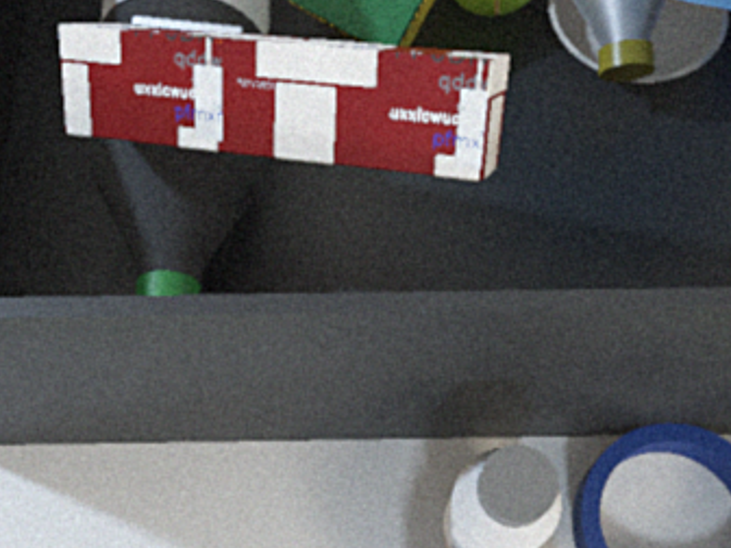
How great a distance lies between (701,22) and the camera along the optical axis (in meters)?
0.545

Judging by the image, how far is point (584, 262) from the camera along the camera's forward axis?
19.42 inches

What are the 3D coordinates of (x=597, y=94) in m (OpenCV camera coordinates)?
(0.137, -0.104, 0.539)

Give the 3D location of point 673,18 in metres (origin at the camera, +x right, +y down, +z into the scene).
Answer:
(0.186, -0.153, 0.556)

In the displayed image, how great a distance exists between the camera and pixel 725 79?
54.2 centimetres

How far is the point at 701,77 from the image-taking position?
0.543 meters

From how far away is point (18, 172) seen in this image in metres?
0.523

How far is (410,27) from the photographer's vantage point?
1.663ft

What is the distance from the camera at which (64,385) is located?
37.1 centimetres

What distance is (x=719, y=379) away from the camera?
1.218 ft

